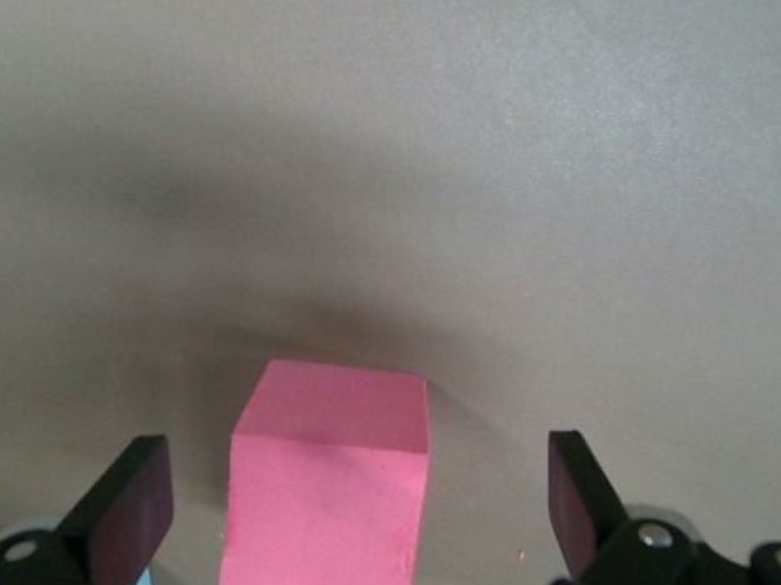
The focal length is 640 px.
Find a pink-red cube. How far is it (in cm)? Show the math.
Position in the image: (325, 479)
Edges: (229, 479), (426, 496)
Apparent span = sqrt((426 - 229)^2 + (496 - 479)^2) = 198 px
Actual span ≈ 5.7 cm
Depth = focal length * actual span / apparent span = 640 * 5.7 / 198 = 18.4 cm
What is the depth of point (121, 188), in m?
0.23
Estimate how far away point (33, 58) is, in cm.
22.7
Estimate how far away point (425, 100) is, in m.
0.23
